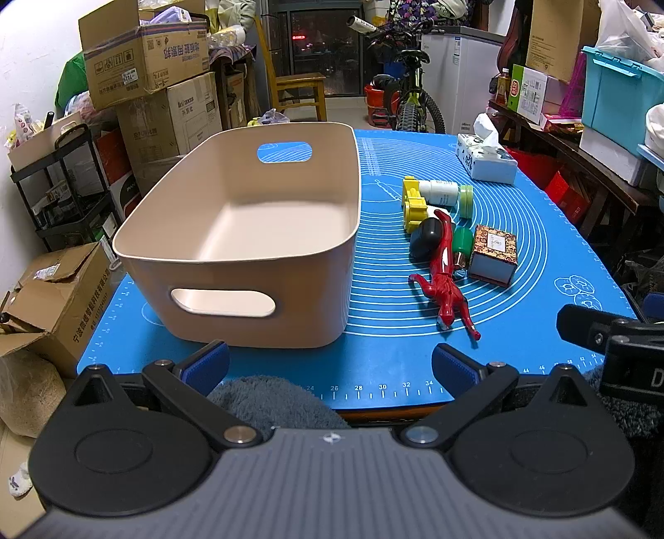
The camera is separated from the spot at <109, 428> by 5.0 centimetres.
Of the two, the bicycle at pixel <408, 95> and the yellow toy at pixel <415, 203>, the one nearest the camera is the yellow toy.
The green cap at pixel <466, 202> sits 39.0 centimetres from the camera.
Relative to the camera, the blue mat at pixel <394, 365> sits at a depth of 25.5 centimetres.
